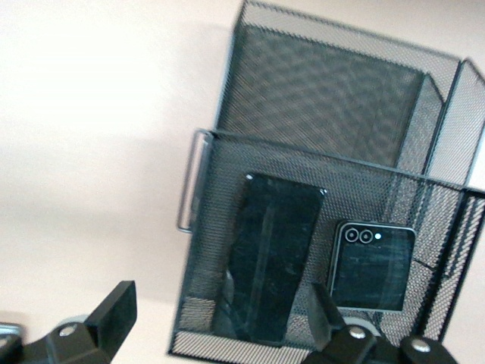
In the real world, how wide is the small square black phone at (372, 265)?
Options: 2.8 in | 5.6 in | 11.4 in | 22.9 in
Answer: 2.8 in
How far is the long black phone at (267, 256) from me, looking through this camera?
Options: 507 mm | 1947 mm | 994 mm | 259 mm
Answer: 259 mm
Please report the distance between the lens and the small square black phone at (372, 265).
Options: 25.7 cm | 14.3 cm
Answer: 25.7 cm
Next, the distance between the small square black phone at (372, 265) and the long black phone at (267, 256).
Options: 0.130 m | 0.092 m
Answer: 0.092 m
